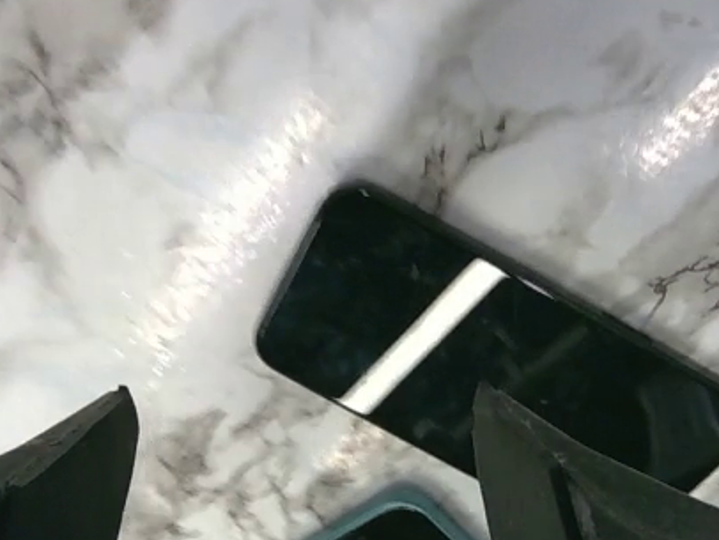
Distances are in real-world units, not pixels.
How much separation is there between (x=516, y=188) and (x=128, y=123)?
0.393 ft

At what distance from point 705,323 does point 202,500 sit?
0.191 meters

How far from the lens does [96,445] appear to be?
121 millimetres

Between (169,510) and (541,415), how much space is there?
0.154 m

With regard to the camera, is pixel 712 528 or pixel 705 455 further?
pixel 705 455

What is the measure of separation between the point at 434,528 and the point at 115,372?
12.9cm

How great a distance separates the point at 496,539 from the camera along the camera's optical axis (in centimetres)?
12.9

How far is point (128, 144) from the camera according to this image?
0.721 ft

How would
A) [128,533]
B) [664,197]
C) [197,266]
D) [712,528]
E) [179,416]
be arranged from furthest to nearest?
[128,533] → [179,416] → [197,266] → [664,197] → [712,528]

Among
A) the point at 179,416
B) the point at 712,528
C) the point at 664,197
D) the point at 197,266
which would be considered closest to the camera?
the point at 712,528

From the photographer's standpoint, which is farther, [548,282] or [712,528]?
[548,282]

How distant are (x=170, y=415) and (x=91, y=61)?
0.415 ft

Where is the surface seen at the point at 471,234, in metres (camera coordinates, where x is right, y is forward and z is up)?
(0.033, 0.211, 0.010)

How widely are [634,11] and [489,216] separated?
0.211ft

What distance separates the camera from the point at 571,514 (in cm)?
8.9

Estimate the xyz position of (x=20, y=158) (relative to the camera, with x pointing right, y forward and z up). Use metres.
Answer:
(-0.113, 0.228, 0.037)

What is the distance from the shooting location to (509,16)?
0.188 meters

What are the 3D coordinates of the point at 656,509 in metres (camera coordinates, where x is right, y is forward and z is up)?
(0.036, 0.083, -0.029)

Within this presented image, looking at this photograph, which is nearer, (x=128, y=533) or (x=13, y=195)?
(x=13, y=195)

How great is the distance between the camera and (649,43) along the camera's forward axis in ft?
0.604

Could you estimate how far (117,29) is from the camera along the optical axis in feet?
0.679

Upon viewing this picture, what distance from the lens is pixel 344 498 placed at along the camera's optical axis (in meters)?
0.256

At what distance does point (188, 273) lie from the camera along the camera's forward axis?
0.763 ft
